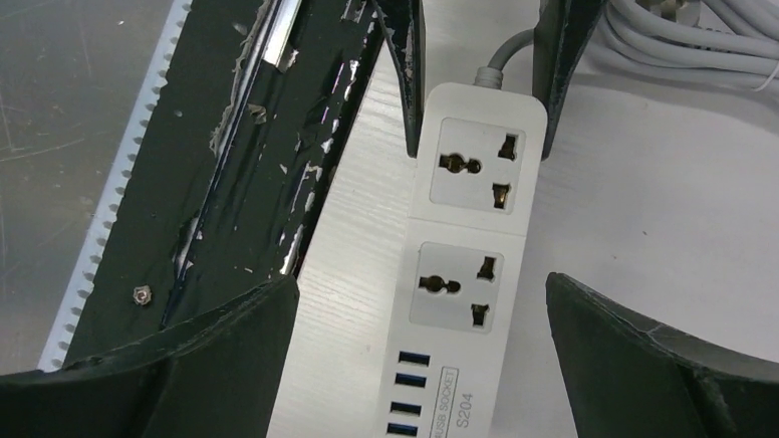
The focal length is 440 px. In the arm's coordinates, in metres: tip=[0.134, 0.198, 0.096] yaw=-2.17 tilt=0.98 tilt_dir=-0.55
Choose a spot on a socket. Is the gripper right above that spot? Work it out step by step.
Socket: pixel (453, 303)
Going straight down, the gripper lands at: (424, 279)
Error right in the picture: about 0.012 m
Error up in the picture: about -0.010 m
Picture right, in the arm's axes = (cos(yaw), sin(yaw)) = (cos(-2.17), sin(-2.17)) = (-0.564, -0.826)
Picture up, in the arm's axes = (-sin(yaw), cos(yaw)) = (0.826, -0.564)
Move = error right * picture right + error up * picture up = 0.012 * (-0.564, -0.826) + (-0.010) * (0.826, -0.564) = (-0.015, -0.004) m
Goal = tip + move = (0.134, 0.198) + (-0.015, -0.004) = (0.119, 0.194) m
Length of the move = sqrt((-0.015)^2 + (-0.004)^2) = 0.016 m
Lined up (within 0.02 m)? 0.016 < 0.02, so yes
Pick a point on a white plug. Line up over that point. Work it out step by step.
White plug: pixel (483, 123)
Going straight down, the gripper lands at: (424, 279)
Error right in the picture: about 0.025 m
Error up in the picture: about 0.062 m
Picture right, in the arm's axes = (cos(yaw), sin(yaw)) = (cos(-2.17), sin(-2.17)) = (-0.564, -0.826)
Picture up, in the arm's axes = (-sin(yaw), cos(yaw)) = (0.826, -0.564)
Move = error right * picture right + error up * picture up = 0.025 * (-0.564, -0.826) + 0.062 * (0.826, -0.564) = (0.037, -0.056) m
Goal = tip + move = (0.134, 0.198) + (0.037, -0.056) = (0.171, 0.142) m
Length of the move = sqrt(0.037^2 + (-0.056)^2) = 0.067 m
Already lined up (within 0.02 m)? 0.067 >= 0.02, so no
